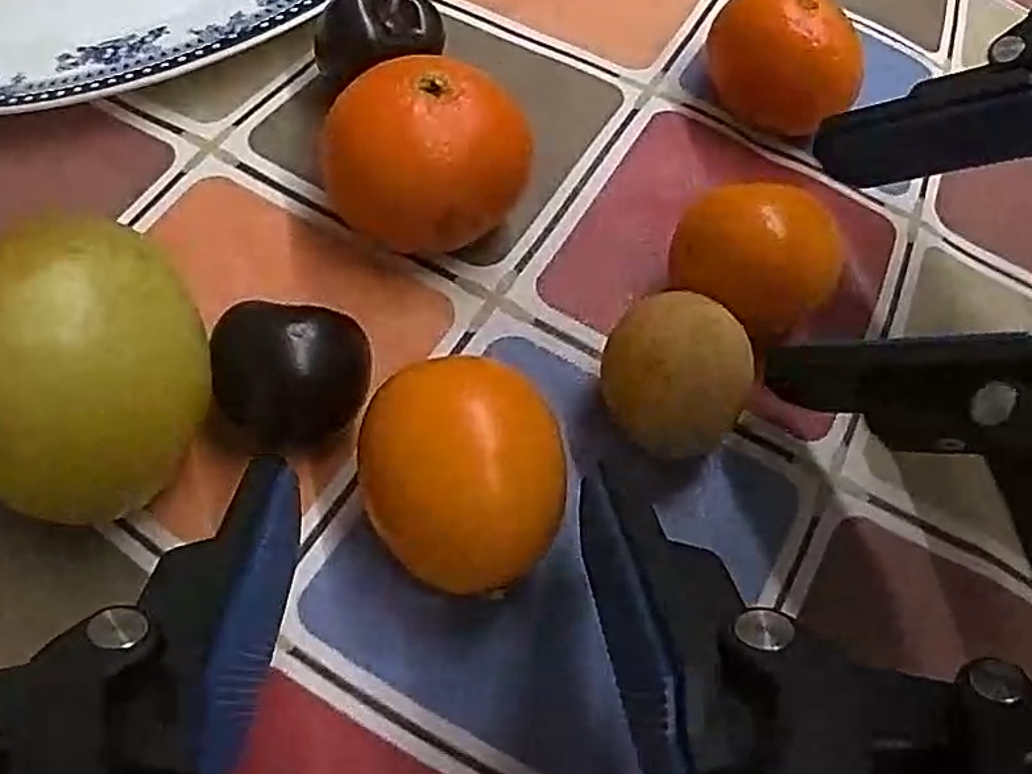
Compared to 6 cm, is the smooth orange fruit located at [459, 450] wider? (Y/N)
N
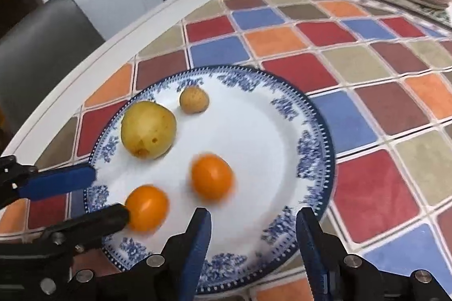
Compared to 5.1 cm, is the orange located at [212, 176] wider? (Y/N)
N
